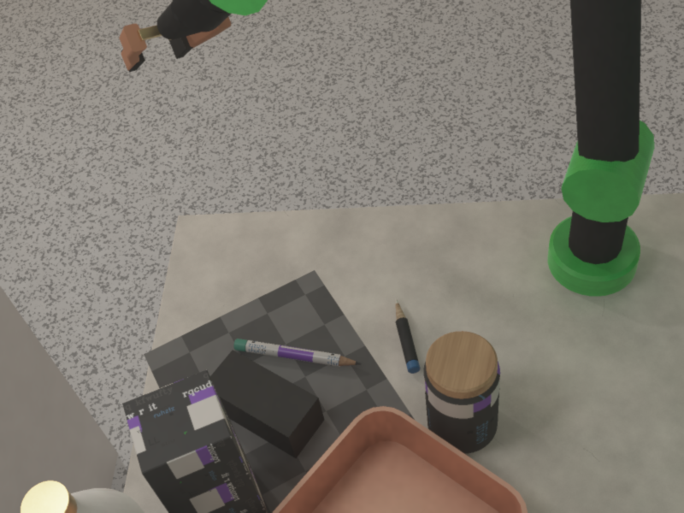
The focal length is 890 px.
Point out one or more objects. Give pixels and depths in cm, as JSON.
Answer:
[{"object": "jar", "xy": [462, 390], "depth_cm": 77.9}, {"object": "marker", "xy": [292, 353], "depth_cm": 95.4}, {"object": "box", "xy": [191, 450], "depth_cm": 69.2}]

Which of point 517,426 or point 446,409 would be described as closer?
point 446,409

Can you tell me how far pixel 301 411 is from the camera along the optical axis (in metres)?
0.870

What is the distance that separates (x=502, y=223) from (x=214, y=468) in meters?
0.485

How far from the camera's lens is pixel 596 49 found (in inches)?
29.13

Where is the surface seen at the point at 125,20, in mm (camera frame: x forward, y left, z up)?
(2544, 620, 673)

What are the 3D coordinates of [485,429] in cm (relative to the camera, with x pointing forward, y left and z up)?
(84.1, -13.5, -16.4)

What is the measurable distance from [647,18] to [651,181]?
57.1 centimetres

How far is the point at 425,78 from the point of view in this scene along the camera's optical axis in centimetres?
225.1

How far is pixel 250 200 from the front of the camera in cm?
206.1

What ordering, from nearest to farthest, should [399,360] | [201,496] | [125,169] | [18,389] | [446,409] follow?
[201,496], [446,409], [399,360], [18,389], [125,169]

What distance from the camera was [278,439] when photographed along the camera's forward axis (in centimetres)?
88.0

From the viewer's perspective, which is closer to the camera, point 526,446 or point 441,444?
point 441,444

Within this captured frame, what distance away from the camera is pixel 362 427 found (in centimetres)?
84.9

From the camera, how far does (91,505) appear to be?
1.918ft

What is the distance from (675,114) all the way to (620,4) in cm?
148.5

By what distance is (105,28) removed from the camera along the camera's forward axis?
253.2 centimetres
